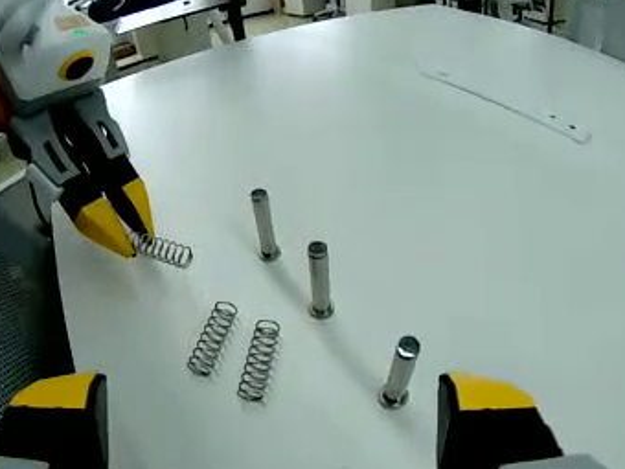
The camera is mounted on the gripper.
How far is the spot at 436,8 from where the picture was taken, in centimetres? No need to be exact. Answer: 103 centimetres.
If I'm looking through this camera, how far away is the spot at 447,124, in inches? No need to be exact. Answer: 18 inches.
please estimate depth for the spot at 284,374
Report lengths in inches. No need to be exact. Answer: 9 inches.
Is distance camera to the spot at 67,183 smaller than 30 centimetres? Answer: Yes.
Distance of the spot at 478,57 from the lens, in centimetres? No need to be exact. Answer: 64 centimetres.
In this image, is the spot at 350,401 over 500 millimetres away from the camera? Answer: No.
